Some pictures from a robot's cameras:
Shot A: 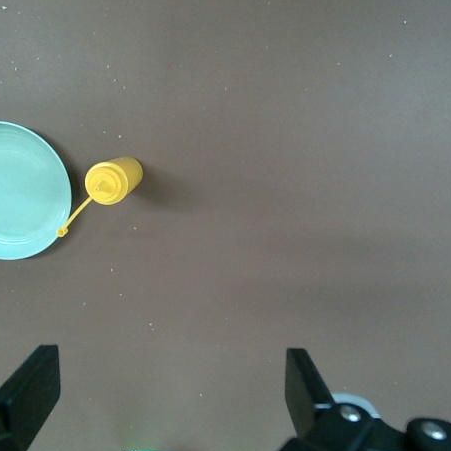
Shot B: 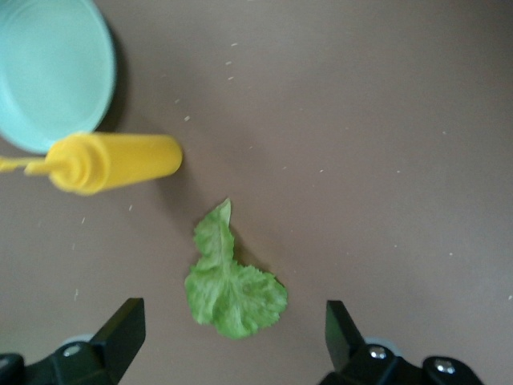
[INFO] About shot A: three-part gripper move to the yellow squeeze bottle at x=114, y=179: left: 80 mm; up: 69 mm; forward: 265 mm
